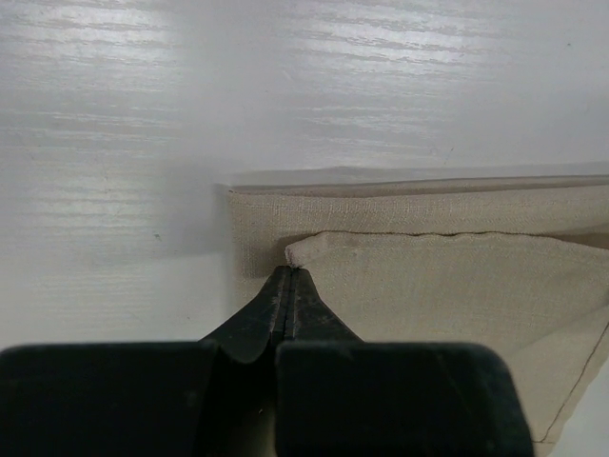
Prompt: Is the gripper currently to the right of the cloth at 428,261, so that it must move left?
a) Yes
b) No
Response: b) No

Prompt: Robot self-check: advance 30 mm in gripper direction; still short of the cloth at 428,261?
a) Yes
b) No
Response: b) No

